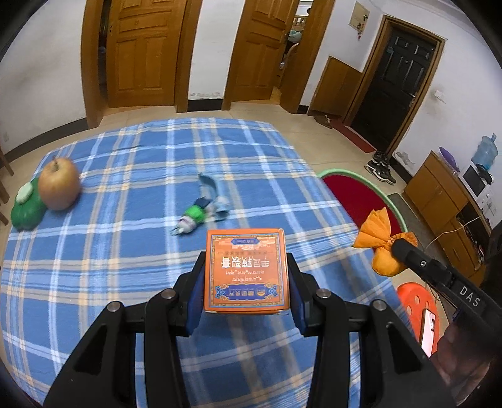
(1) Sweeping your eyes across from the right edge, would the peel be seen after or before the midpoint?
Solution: before
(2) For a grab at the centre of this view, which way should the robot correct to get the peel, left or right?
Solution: right
